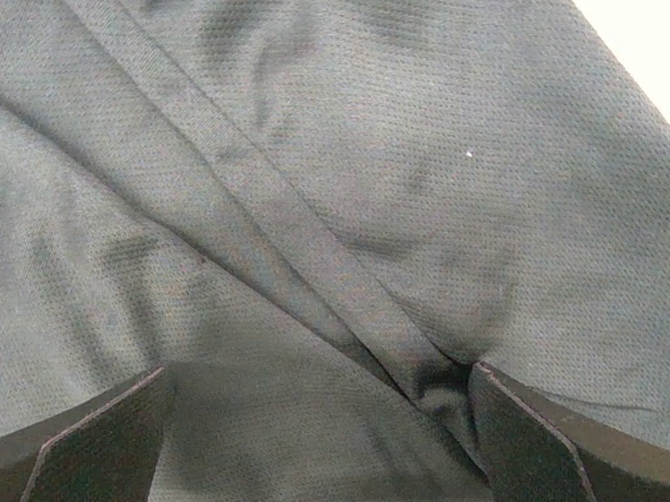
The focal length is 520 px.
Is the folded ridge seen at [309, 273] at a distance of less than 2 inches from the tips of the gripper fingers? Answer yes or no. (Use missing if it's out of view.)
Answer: yes
